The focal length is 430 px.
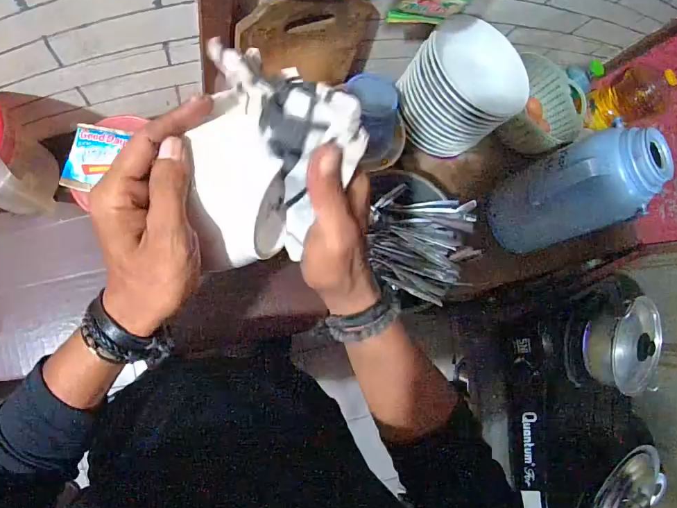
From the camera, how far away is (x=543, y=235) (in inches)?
28.55

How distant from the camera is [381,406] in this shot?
36.5 centimetres

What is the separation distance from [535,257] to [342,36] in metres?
0.538

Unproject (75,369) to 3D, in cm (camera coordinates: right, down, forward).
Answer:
(-18.0, 8.1, 24.8)

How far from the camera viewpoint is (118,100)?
0.529 meters

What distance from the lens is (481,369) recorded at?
0.853 meters

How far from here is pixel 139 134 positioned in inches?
8.99

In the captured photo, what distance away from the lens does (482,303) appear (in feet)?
2.676

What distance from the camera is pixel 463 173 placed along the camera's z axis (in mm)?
739

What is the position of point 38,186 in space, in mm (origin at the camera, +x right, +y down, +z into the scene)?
(-464, -118, 546)

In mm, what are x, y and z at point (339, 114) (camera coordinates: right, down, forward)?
(3, -85, 254)

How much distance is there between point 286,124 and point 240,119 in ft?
0.132

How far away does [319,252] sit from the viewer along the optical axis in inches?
11.31

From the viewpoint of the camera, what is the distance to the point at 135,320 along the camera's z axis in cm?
24.6
